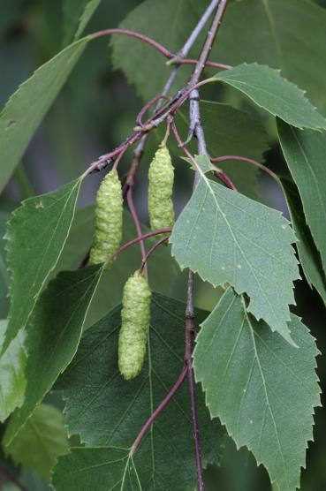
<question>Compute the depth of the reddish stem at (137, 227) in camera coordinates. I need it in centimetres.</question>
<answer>~34.0 cm</answer>
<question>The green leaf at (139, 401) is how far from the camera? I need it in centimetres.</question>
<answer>~33.9 cm</answer>
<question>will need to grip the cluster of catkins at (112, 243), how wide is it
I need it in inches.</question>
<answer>~0.7 in</answer>
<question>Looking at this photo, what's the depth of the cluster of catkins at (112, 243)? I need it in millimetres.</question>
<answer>~330 mm</answer>
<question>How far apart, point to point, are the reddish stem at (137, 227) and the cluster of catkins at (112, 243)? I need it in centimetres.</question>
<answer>~1.2 cm</answer>
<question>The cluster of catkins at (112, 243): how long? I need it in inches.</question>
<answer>~2.0 in</answer>
